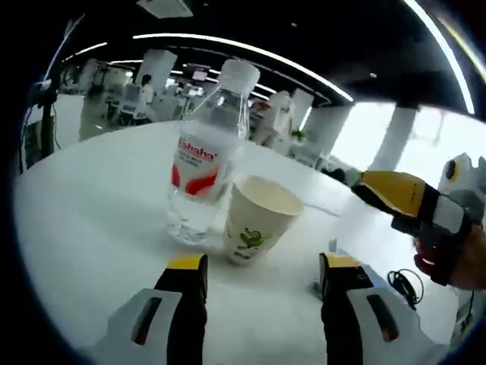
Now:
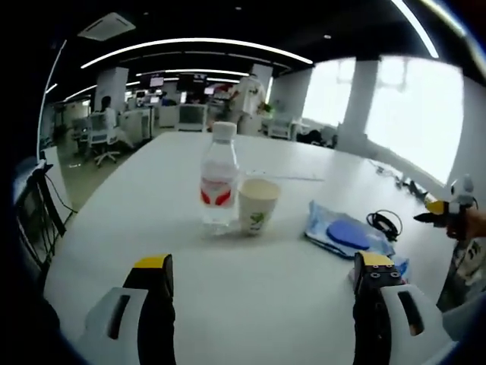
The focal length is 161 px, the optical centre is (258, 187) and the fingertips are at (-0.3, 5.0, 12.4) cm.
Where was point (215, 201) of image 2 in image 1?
[187, 186]
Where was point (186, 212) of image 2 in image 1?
[159, 198]
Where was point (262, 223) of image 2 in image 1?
[256, 252]
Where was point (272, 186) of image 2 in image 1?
[287, 196]
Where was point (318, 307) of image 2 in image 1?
out of view
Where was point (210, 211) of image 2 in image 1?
[179, 202]
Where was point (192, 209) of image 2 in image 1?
[162, 197]
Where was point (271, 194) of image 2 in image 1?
[284, 206]
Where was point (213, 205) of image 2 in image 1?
[183, 192]
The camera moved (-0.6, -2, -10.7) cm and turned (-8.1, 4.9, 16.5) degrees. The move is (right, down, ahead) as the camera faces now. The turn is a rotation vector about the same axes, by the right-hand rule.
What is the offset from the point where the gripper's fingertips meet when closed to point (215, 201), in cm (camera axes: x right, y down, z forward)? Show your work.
In image 1: (187, 186)
Lens distortion: small
Corrected for the turn = (187, 186) rotated by (8.1, -4.9, -16.5) degrees = (169, 186)
Shift in x = 169 - 215 = -46 px
Pixels from centre = 169 - 258 = -89 px
Depth = (focal length * move right - pixels from centre * move ahead) / shift = (161 * (-0.6) - (-89) * (-10.7)) / (-46) = (-96.6 - 952.3) / (-46) = -1048.9 / (-46) = 22.8 cm
Right of the camera: about -6.3 cm
Down from the camera: about 2.2 cm
From the fingertips = (right, down, depth) - fingertips = (-6.3, 2.2, 22.8) - (-0.3, 5.0, 12.4) = (-6.0, -2.8, 10.4) cm
Is that point where the fingertips would close? no
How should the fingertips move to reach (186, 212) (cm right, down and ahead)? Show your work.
In image 1: (159, 198)
Lens distortion: too large to triangulate
Depth by eye: about 29.3 cm
Right of the camera: about -14.2 cm
Down from the camera: about 5.0 cm
From the fingertips = (right, down, depth) - fingertips = (-14.2, 5.0, 29.3) - (-0.3, 5.0, 12.4) = (-13.9, 0.0, 16.9) cm
Is that point where the fingertips would close? no
